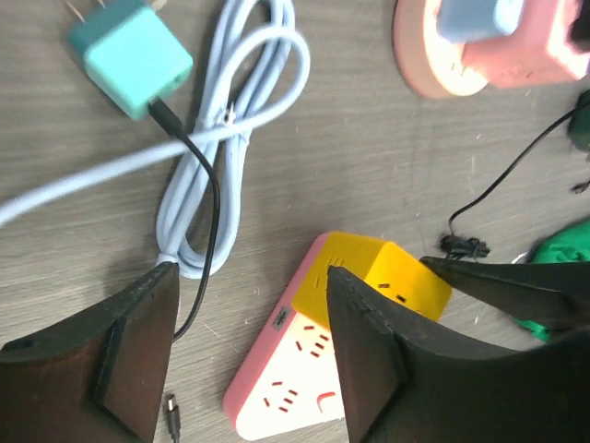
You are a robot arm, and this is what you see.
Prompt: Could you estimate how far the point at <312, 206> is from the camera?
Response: 11.5 inches

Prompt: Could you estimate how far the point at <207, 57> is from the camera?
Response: 9.0 inches

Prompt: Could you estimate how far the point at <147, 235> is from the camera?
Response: 8.9 inches

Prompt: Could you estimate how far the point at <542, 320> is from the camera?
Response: 8.7 inches

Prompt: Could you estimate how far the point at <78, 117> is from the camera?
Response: 7.7 inches

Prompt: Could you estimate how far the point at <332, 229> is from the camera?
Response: 12.1 inches

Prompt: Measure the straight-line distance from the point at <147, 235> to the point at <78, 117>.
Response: 2.9 inches

